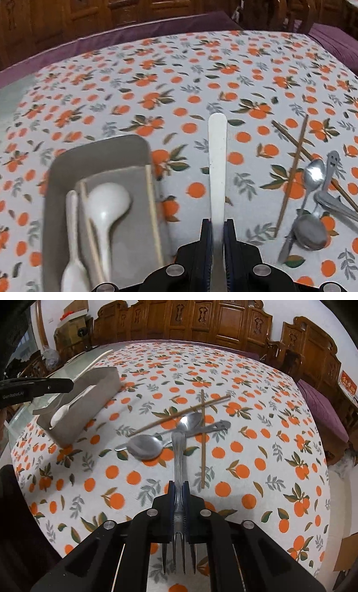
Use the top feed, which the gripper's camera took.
larger camera distance the grey tray at pixel (61, 177) or pixel (178, 77)	pixel (178, 77)
pixel (124, 77)-pixel (95, 32) closer to camera	pixel (124, 77)
pixel (337, 193) distance to camera	22.9 centimetres
pixel (99, 205) camera distance	22.8 centimetres
line length the grey tray at pixel (61, 177) to pixel (251, 27)	93.4 centimetres
